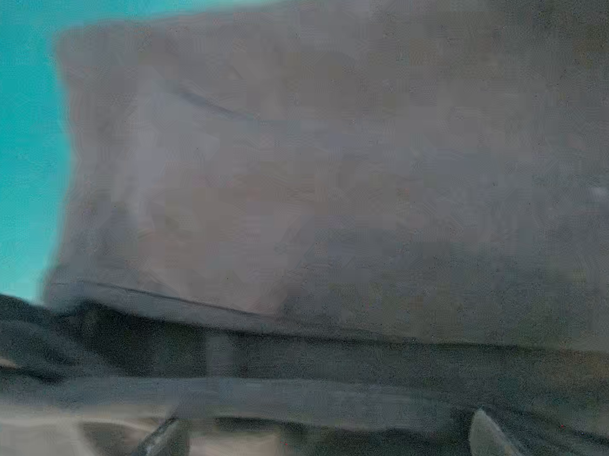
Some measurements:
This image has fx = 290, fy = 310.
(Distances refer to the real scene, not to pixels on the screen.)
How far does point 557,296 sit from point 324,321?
7.7 cm.
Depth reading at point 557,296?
8.2 cm.
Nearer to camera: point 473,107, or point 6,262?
Point 473,107.
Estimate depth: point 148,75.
14.0 cm.
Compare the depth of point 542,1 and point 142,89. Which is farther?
Point 142,89.
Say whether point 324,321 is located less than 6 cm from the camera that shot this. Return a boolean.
False
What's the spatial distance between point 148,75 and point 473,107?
13.9 cm.
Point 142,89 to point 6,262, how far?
14.8 cm.
